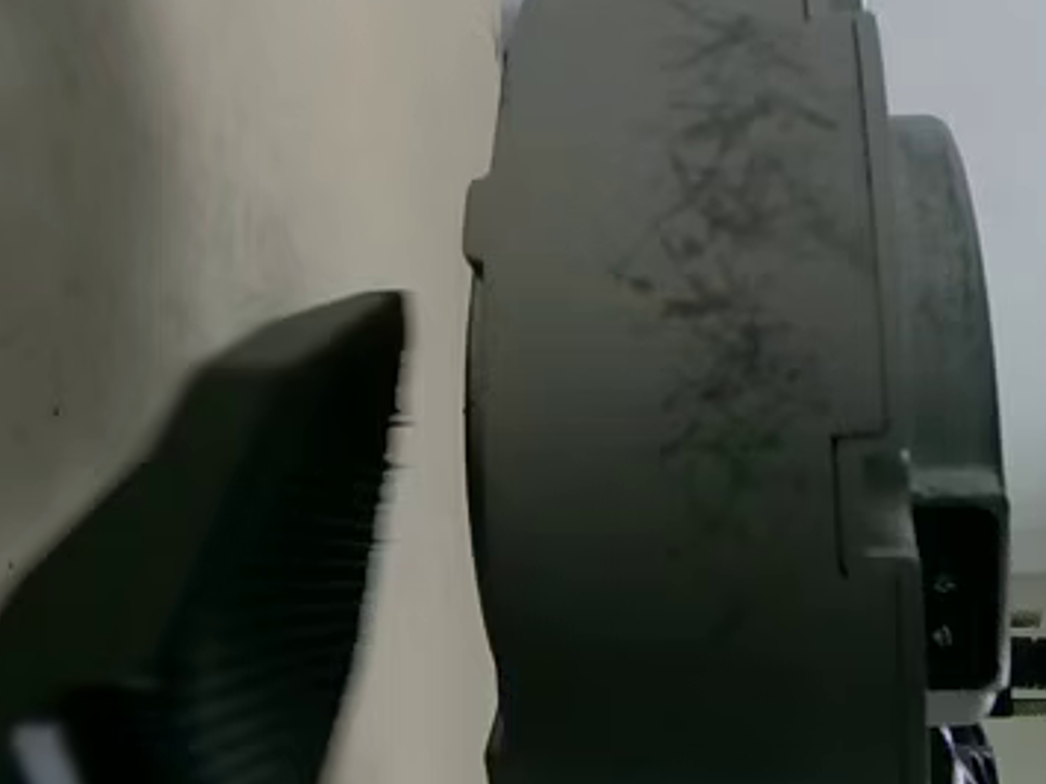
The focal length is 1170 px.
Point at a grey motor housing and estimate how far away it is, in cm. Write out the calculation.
Position in the image: (741, 493)
Edge pixels: (469, 462), (998, 419)
Size in the image = √((998 − 469)² + (462 − 419)²) = 531 px
True size ≈ 3.8 cm
Depth = focal length × true size / size in the image = 1170 × 3.8 / 531 = 8.4 cm
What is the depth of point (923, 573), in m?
0.082
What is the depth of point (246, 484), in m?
0.072
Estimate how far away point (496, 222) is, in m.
0.089
